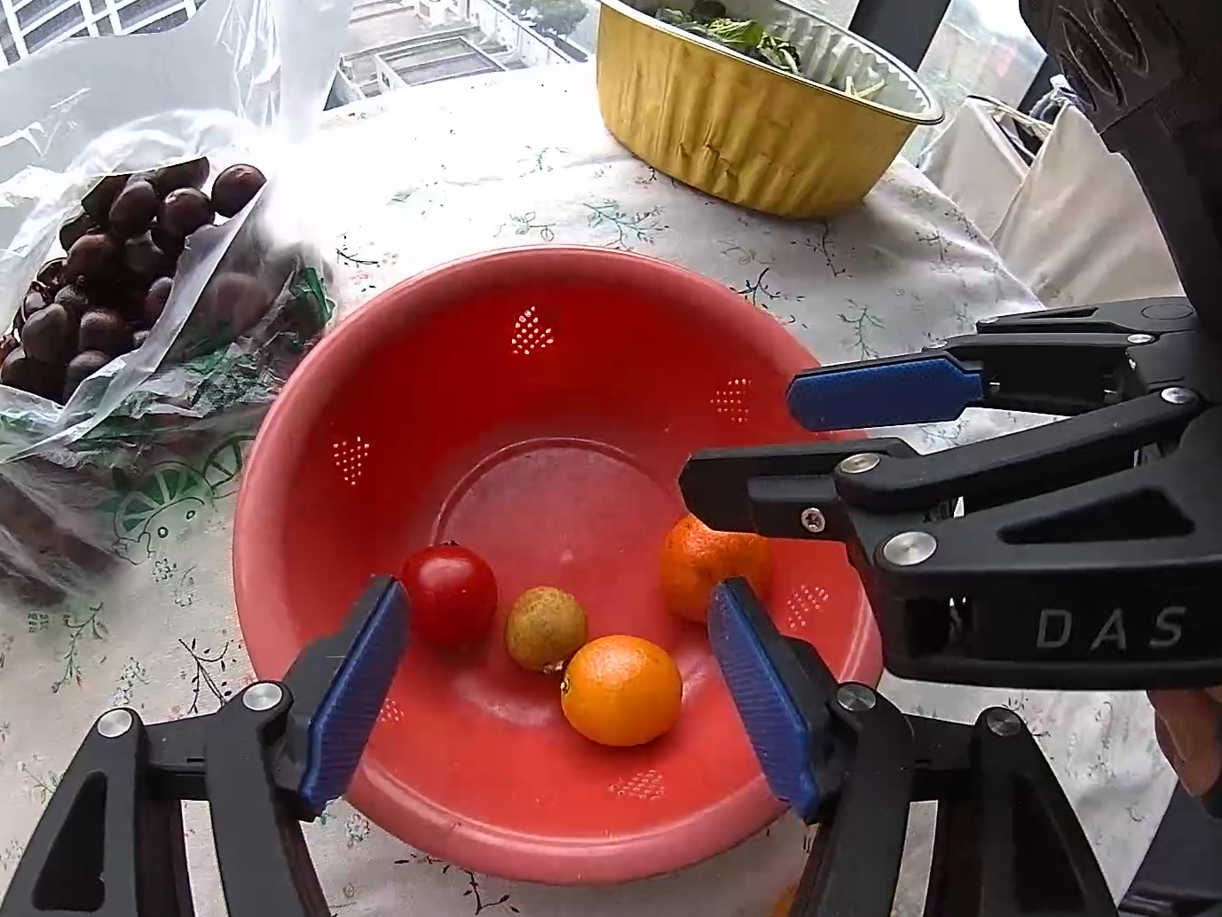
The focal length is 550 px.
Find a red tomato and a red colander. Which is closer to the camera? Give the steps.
Red tomato: pixel (448, 581), depth ~ 16.1 cm
Red colander: pixel (522, 404), depth ~ 20.7 cm
Compare the depths: 16.1 < 20.7
Answer: red tomato
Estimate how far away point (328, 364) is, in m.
0.156
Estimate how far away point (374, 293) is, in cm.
24.0
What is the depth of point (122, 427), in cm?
13.9
